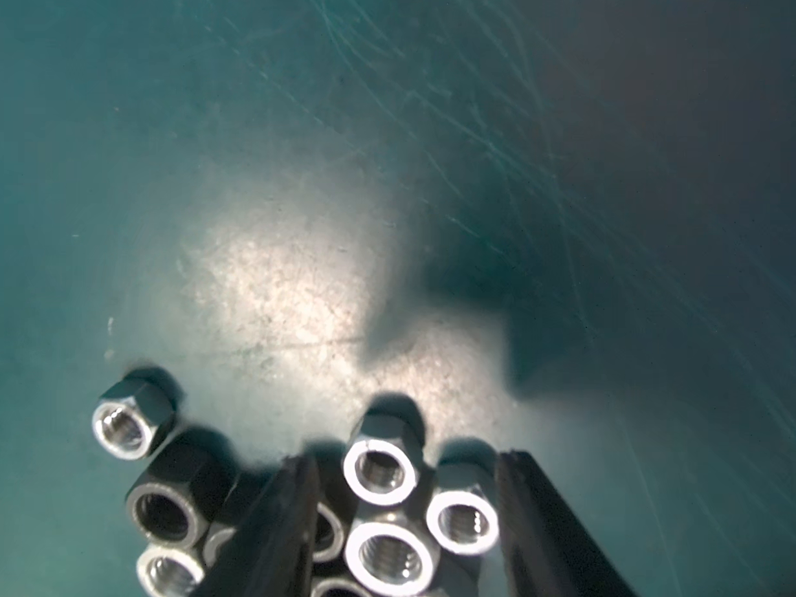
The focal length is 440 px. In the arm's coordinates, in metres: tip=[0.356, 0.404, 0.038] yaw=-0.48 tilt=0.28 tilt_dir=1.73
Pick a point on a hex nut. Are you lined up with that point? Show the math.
Hex nut: pixel (132, 420)
Going straight down, the gripper lands at: (406, 456)
Error right in the picture ~ -0.082 m
Error up in the picture ~ -0.003 m
Picture right, in the arm's axes = (cos(yaw), sin(yaw)) = (cos(-0.48), sin(-0.48)) = (0.887, -0.462)
Picture up, in the arm's axes = (-sin(yaw), cos(yaw)) = (0.462, 0.887)
Move = error right * picture right + error up * picture up = -0.082 * (0.887, -0.462) + (-0.003) * (0.462, 0.887) = (-0.074, 0.035) m
Target = tip + move = (0.356, 0.404) + (-0.074, 0.035) = (0.282, 0.439) m
Length of the move = sqrt((-0.074)**2 + 0.035**2) = 0.082 m
Lined up (within 0.02 m)? 0.082 >= 0.02, so no
